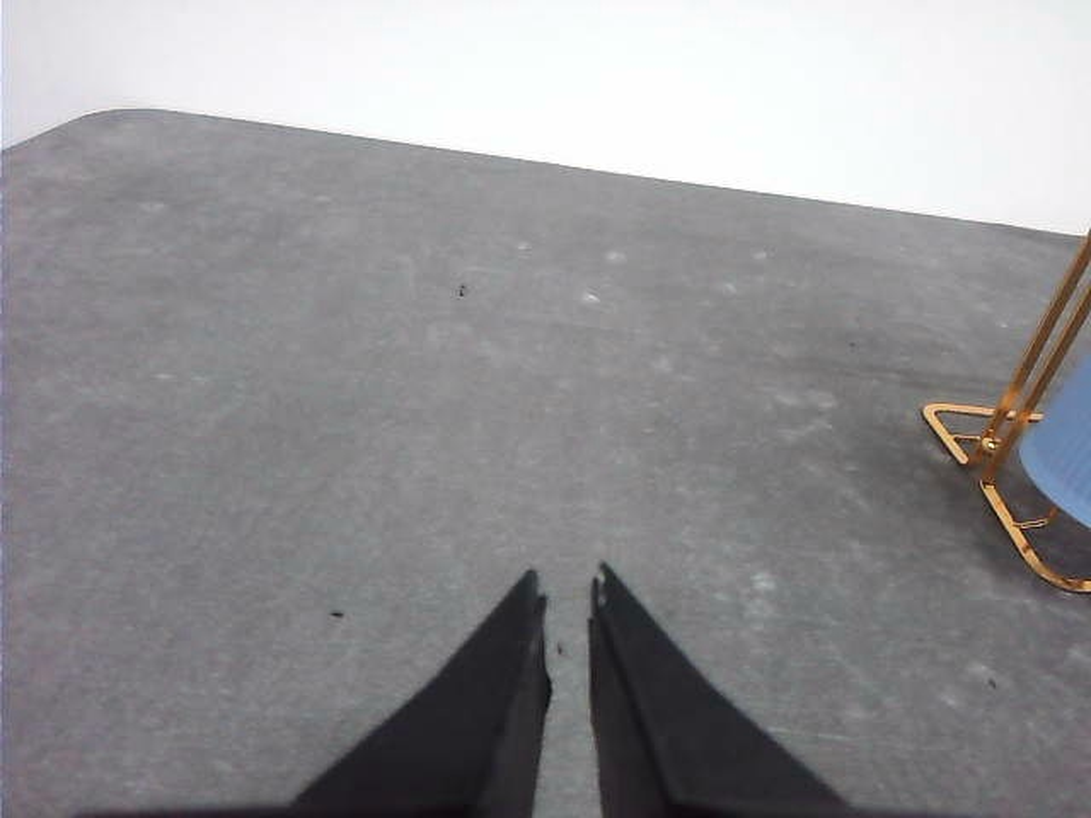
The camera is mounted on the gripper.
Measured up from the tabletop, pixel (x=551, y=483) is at 0 millimeters.
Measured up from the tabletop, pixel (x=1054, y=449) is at 55 millimeters.
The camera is 202 millimeters above the tabletop.
